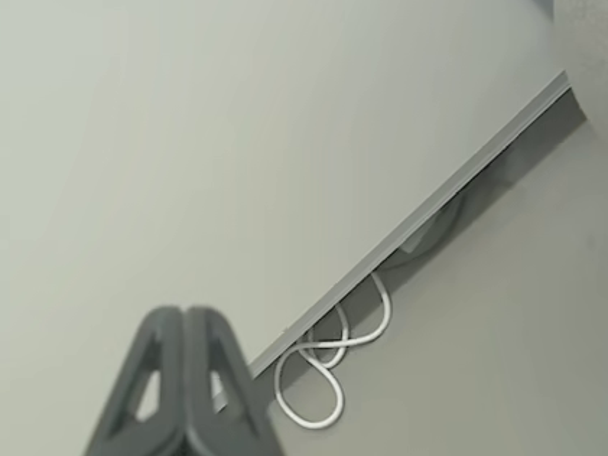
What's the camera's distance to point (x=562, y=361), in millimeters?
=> 670
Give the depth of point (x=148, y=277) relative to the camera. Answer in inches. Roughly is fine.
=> 31
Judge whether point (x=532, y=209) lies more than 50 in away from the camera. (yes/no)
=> no
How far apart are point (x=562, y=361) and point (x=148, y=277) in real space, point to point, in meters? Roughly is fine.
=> 0.42
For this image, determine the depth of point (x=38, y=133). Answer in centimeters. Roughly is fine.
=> 67
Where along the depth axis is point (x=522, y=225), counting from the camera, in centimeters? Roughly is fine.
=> 81
